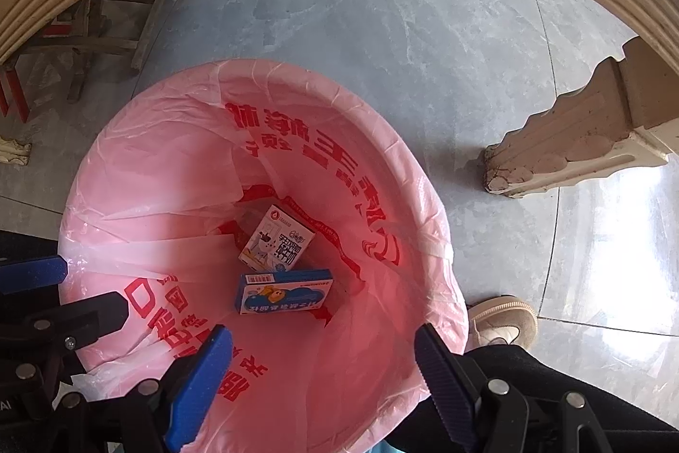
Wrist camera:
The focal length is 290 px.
### From the camera's point of view, is the shoe or the bin farther away?
That would be the shoe.

### Tell me the distance between the camera and the white carton.
35.5 cm.

### Need to know the nearer one: the blue box or the pink bag.
Going with the pink bag.

